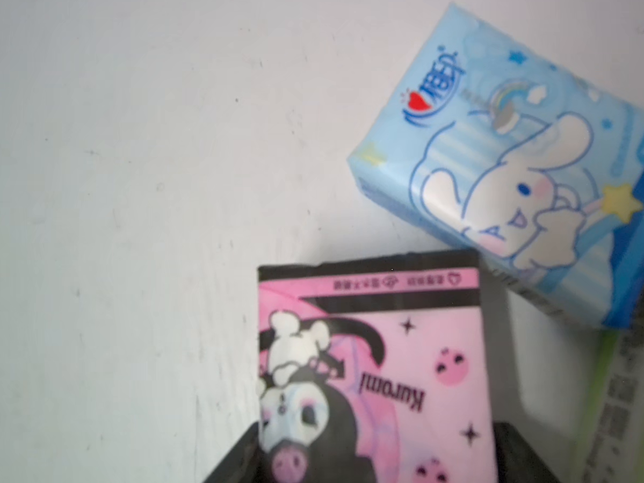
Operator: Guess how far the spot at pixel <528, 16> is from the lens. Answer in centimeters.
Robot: 11.2 centimeters
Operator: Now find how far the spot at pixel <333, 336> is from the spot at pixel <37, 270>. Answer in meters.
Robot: 0.110 meters
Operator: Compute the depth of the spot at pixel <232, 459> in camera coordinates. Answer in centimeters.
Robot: 8.6 centimeters
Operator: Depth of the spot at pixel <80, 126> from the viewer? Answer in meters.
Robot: 0.141 meters
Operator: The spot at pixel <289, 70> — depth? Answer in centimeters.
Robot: 12.7 centimeters
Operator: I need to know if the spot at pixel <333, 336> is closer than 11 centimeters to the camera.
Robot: yes
